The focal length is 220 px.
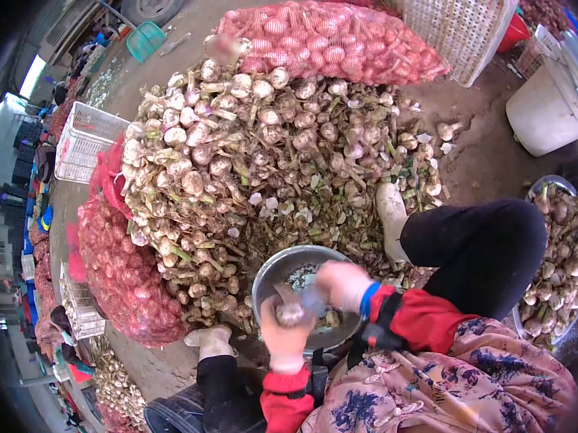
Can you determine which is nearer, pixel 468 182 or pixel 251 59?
pixel 251 59

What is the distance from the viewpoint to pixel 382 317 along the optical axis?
1.049 feet

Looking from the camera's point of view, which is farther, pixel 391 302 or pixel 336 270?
pixel 336 270

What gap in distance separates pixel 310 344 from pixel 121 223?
755mm

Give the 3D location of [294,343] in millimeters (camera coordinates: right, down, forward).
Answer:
(5, 202, 317)

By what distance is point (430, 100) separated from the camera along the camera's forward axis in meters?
0.640

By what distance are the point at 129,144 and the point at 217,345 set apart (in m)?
0.638

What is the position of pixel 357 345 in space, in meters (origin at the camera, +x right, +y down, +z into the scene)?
(0.124, 0.240, 0.352)

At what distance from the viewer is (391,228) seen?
0.544m

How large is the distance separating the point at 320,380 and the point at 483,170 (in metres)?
0.814

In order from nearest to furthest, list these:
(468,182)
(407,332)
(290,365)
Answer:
(407,332) < (290,365) < (468,182)

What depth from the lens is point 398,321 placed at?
0.290 metres

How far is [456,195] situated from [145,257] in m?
1.086

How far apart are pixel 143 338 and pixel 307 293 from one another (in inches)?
26.19

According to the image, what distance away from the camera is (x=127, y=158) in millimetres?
394

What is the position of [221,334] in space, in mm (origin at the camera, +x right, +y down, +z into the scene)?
(-249, 418, 700)

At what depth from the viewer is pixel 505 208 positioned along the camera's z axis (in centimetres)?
21.2

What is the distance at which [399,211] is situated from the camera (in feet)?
1.892

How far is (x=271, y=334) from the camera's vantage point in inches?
13.16

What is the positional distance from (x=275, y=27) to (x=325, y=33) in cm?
12.9

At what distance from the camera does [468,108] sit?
1.912ft

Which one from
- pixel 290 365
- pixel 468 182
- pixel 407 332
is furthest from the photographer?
pixel 468 182
